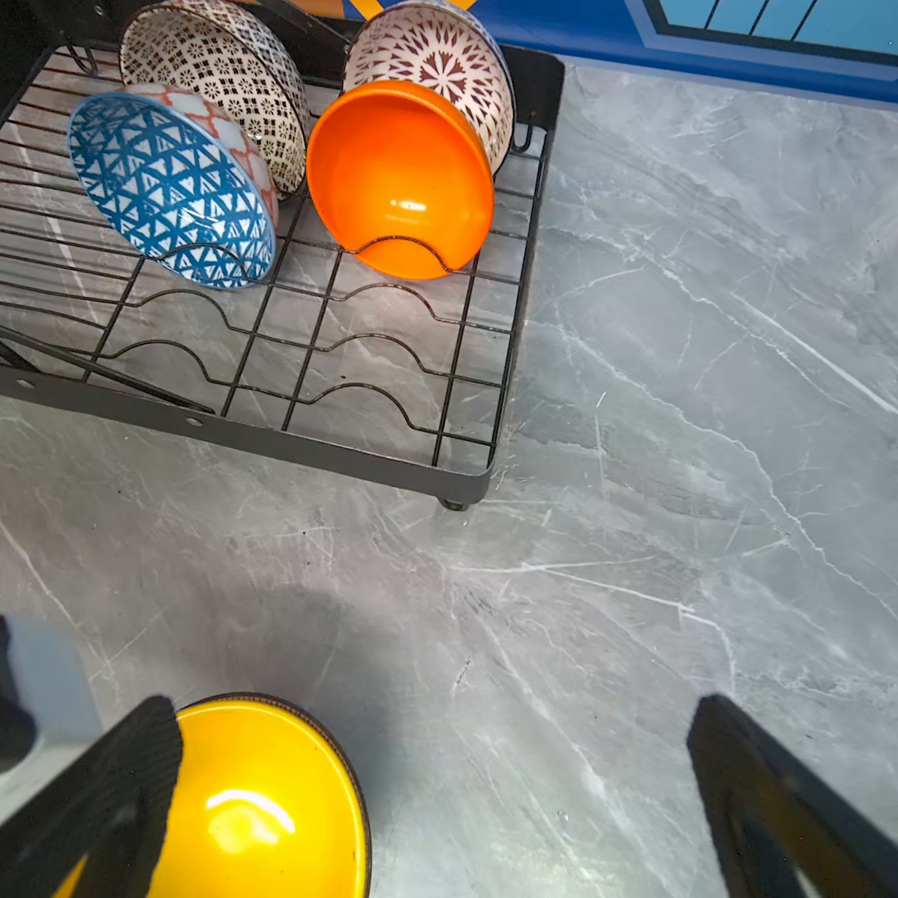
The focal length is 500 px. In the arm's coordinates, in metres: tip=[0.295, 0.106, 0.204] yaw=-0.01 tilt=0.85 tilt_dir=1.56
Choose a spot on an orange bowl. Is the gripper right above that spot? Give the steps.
Orange bowl: pixel (397, 168)
Going straight down, the gripper lands at: (447, 680)
Gap right in the picture ≈ -0.033 m
Gap up in the picture ≈ 0.283 m
Picture right, in the arm's axes = (cos(yaw), sin(yaw)) = (cos(-0.01), sin(-0.01)) = (1.000, -0.010)
Picture up, in the arm's axes = (-sin(yaw), cos(yaw)) = (0.010, 1.000)
Move = gap right × picture right + gap up × picture up = -0.033 × (1.000, -0.010) + 0.283 × (0.010, 1.000) = (-0.030, 0.283) m
Target = tip + move = (0.295, 0.106) + (-0.030, 0.283) = (0.265, 0.389) m
Length of the move = √((-0.030)² + 0.283²) = 0.285 m
Lined up (within 0.02 m)? 0.285 ≥ 0.02, so no
